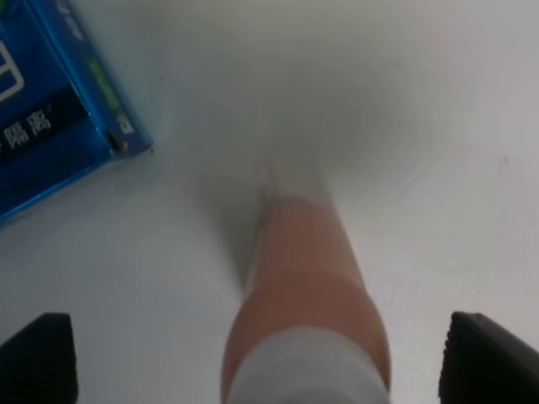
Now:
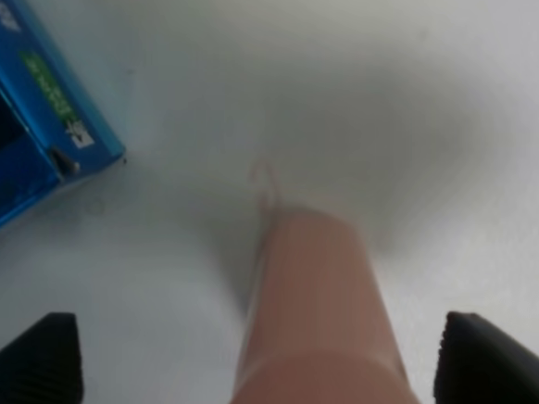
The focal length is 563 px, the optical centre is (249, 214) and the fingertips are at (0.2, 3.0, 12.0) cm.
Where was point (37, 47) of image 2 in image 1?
[95, 54]
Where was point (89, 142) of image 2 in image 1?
[130, 130]
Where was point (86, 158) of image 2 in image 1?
[130, 142]
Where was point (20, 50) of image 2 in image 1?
[85, 55]
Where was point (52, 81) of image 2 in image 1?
[106, 81]
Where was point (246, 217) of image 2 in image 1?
[247, 203]
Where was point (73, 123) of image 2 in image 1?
[120, 114]
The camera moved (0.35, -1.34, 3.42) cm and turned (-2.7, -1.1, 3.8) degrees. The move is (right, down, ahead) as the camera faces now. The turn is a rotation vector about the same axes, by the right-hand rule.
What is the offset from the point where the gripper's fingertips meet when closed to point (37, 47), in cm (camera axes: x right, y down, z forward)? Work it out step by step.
Match in image 1: (95, 54)
Lens distortion: small
Without the rotation = (95, 54) rotated by (2.7, 1.1, -3.8) degrees = (93, 36)
Disparity in x = 93 - 37 = 56 px
Pixels from centre = 93 - 249 = -156 px
Depth = (focal length · move right - pixels from centre · move ahead) / disparity = (563 · 0.35 - (-156) · 3.42) / 56 = (197.05 - (-533.52)) / 56 = 730.57 / 56 = 13.0 cm
Right of the camera = (x - centre x) · depth / focal length = (37 - 249) · 13.0 / 563 = -4.9 cm
Down from the camera = (y - centre y) · depth / focal length = (47 - 214) · 13.0 / 563 = -3.9 cm
Offset = (right, down, depth) - fingertips = (-4.9, -3.9, 13.0) - (0.2, 3.0, 12.0) = (-5.1, -6.9, 1.0) cm
Between the fingers? no
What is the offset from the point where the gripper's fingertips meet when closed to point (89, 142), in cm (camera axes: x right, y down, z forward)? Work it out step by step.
Match in image 1: (130, 130)
Lens distortion: small
Without the rotation = (130, 130) rotated by (2.7, 1.1, -3.8) degrees = (134, 111)
Disparity in x = 134 - 89 = 45 px
Pixels from centre = 134 - 249 = -115 px
Depth = (focal length · move right - pixels from centre · move ahead) / disparity = (563 · 0.35 - (-115) · 3.42) / 45 = (197.05 - (-393.3)) / 45 = 590.35 / 45 = 13.1 cm
Right of the camera = (x - centre x) · depth / focal length = (89 - 249) · 13.1 / 563 = -3.7 cm
Down from the camera = (y - centre y) · depth / focal length = (142 - 214) · 13.1 / 563 = -1.7 cm
Offset = (right, down, depth) - fingertips = (-3.7, -1.7, 13.1) - (0.2, 3.0, 12.0) = (-3.9, -4.7, 1.1) cm
Between the fingers? no
